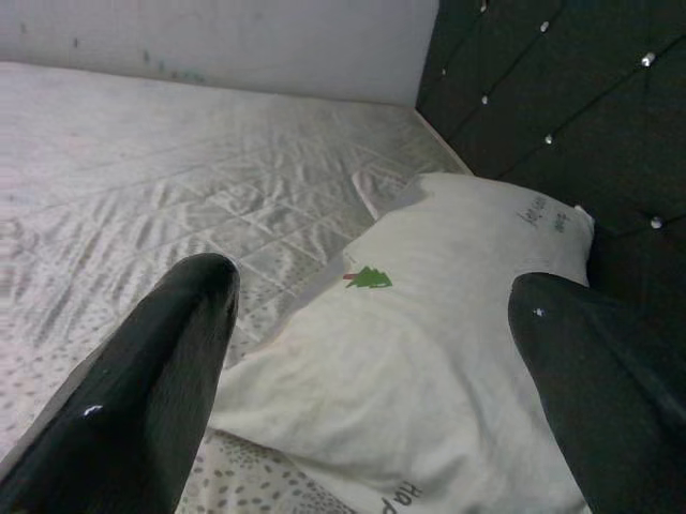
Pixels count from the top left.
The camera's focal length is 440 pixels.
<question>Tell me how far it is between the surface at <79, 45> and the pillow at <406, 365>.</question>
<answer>They're about 1346 mm apart.</answer>
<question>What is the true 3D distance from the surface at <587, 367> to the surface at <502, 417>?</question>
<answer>About 315 mm apart.</answer>
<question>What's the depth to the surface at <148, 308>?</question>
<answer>74 mm or so.</answer>
